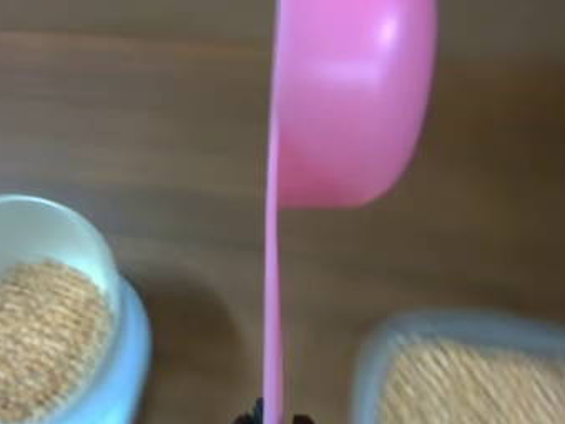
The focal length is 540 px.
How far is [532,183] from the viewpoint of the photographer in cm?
45.5

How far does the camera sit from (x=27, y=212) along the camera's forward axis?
0.37m

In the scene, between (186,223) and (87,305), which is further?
(186,223)

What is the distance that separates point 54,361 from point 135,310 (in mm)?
68

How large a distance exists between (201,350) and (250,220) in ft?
0.38

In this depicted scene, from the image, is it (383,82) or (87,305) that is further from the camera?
(87,305)

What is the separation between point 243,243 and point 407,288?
138 mm

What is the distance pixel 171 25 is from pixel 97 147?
0.15 meters

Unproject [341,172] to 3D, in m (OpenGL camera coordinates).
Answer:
(0.013, 0.009, -0.121)

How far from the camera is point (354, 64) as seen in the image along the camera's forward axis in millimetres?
111

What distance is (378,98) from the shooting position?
0.11 metres

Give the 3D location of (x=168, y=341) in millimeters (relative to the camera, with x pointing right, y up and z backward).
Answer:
(-89, -101, -414)

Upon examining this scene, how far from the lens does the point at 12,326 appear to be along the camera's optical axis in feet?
1.22

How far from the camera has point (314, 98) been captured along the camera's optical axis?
0.371 ft

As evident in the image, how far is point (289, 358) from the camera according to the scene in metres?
0.40

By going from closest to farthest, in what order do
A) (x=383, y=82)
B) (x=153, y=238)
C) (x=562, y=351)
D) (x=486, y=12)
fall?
(x=383, y=82), (x=562, y=351), (x=153, y=238), (x=486, y=12)

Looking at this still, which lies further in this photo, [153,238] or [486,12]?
[486,12]

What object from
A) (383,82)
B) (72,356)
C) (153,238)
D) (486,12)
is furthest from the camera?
(486,12)

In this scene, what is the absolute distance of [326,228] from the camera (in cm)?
45.0

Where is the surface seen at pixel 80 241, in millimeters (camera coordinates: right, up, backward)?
(-145, -22, -383)

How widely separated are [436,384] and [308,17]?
0.29 m

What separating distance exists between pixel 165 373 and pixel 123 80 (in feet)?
0.99

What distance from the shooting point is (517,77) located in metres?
0.51
